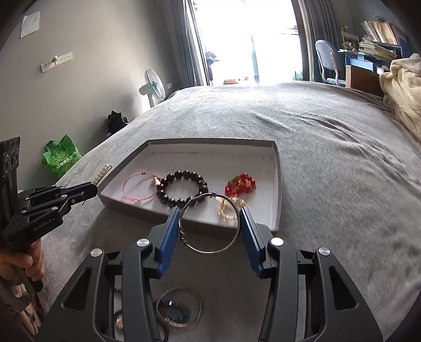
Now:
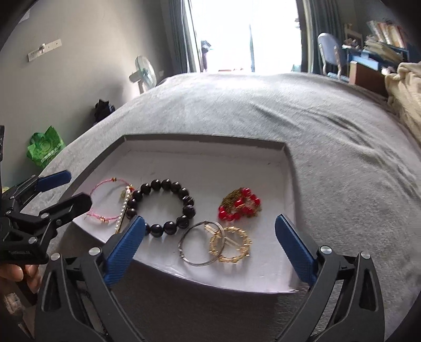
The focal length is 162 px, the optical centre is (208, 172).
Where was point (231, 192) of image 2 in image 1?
[234, 177]
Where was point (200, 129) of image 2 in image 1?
[209, 135]
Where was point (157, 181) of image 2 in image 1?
[179, 171]
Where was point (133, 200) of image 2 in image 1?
[161, 185]
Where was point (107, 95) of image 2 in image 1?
[119, 107]
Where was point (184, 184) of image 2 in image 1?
[199, 173]
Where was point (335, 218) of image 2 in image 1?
[315, 193]
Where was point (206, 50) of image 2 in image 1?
[211, 61]
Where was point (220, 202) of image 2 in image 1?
[226, 183]
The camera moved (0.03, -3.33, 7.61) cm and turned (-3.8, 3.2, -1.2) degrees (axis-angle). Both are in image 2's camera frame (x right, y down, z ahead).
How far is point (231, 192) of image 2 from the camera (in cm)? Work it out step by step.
In image 1: (234, 177)
Lens distortion: small
Without the rotation = (234, 177) rotated by (3.8, -3.2, 1.2) degrees = (225, 167)
Disparity in y = 167 - 192 = -25 px
Pixels from centre = 167 - 172 = -5 px
Depth = (focal length * move down - pixels from centre * move ahead) / disparity = (162 * (-3.33) - (-5) * 7.61) / (-25) = (-539.46 - (-38.05)) / (-25) = -501.41 / (-25) = 20.1 cm
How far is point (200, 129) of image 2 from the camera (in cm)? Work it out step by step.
In image 1: (209, 135)
Lens distortion: small
Without the rotation = (209, 135) rotated by (3.8, -3.2, 1.2) degrees = (201, 123)
Disparity in y = 123 - 129 = -6 px, too small to triangulate
Depth by eye: about 32.9 cm
